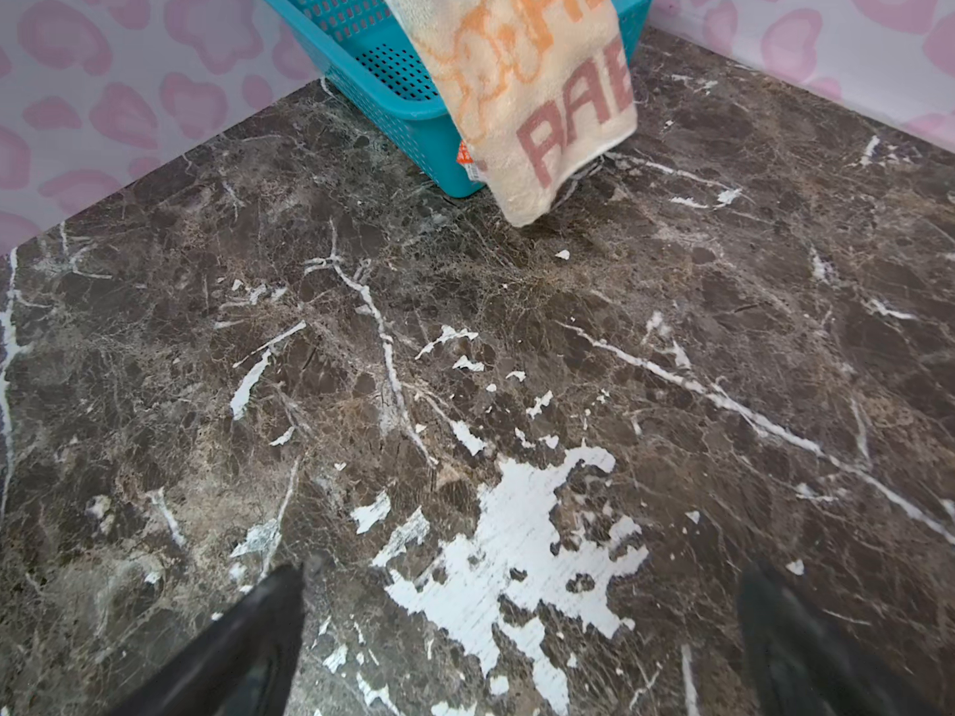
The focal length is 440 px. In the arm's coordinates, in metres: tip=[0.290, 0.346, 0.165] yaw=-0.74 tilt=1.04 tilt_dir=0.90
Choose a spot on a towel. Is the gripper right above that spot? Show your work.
Towel: pixel (502, 8)
Spot straight below the gripper: (545, 614)
Gap right in the image ≈ -0.008 m
Gap up in the image ≈ 0.265 m
Image right, in the arm's axes = (cos(yaw), sin(yaw)) = (cos(-0.74), sin(-0.74)) = (0.738, -0.674)
Image up, in the arm's axes = (-sin(yaw), cos(yaw)) = (0.674, 0.738)
Move = gap right × image right + gap up × image up = -0.008 × (0.738, -0.674) + 0.265 × (0.674, 0.738) = (0.173, 0.201) m
New position = tip + move = (0.290, 0.346) + (0.173, 0.201) = (0.463, 0.547) m
Distance to move = √(0.173² + 0.201²) = 0.265 m
Lined up (within 0.02 m)? 0.265 ≥ 0.02, so no
